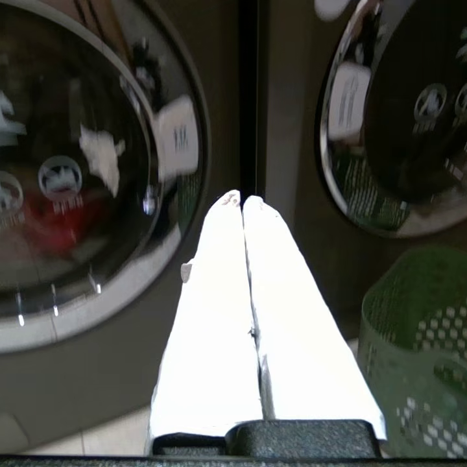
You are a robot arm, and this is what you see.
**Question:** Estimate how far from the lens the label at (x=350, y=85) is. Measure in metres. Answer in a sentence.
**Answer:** Looking through the camera, the label at (x=350, y=85) is about 0.564 meters away.

